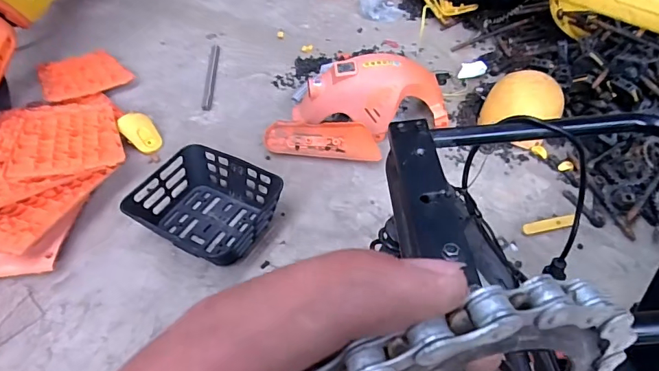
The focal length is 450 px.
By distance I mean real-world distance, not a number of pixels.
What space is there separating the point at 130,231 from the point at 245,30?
0.983 metres

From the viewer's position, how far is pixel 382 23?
1.699 meters

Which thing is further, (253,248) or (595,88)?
(595,88)

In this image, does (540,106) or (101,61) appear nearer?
(540,106)

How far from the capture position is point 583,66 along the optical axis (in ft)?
4.030

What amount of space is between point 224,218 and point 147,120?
46.1 centimetres

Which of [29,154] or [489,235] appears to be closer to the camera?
[489,235]

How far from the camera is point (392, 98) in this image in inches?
47.74

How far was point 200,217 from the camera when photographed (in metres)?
1.129

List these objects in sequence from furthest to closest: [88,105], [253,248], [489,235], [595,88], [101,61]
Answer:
[101,61] > [88,105] > [595,88] > [253,248] > [489,235]

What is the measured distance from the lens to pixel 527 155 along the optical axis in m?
1.196

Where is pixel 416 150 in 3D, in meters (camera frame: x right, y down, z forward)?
(0.073, -0.029, 0.376)

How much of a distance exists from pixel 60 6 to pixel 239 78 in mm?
1095

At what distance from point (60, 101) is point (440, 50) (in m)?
1.269

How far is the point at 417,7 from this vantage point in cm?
174.1

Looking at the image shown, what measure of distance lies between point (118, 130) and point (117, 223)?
1.019 feet

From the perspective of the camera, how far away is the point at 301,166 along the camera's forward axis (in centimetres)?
122.8

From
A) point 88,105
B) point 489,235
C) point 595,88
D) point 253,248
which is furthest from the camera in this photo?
point 88,105

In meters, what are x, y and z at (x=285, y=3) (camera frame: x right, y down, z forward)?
(-0.185, -0.772, 1.902)

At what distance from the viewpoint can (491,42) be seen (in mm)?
1534

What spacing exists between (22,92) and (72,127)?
1.792 feet

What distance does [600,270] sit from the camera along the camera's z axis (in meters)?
0.979

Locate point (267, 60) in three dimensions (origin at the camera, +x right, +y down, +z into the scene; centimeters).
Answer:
(-22.3, -45.0, 160.7)
